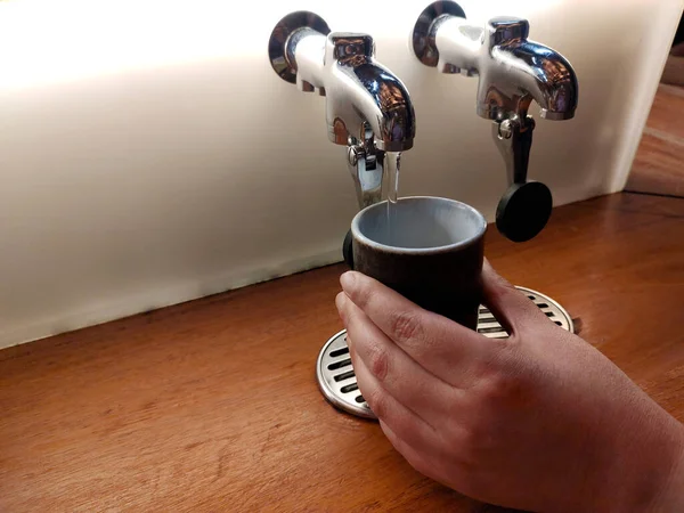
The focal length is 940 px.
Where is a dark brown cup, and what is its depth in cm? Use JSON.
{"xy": [424, 253], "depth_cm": 48.1}
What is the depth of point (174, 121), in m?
0.660
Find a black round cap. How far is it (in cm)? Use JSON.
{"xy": [523, 211], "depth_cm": 63.0}
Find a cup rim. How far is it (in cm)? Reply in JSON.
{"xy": [420, 250], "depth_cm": 48.1}
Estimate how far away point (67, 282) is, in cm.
67.5
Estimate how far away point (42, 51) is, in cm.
59.6
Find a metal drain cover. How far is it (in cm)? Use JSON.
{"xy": [343, 369], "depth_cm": 63.0}
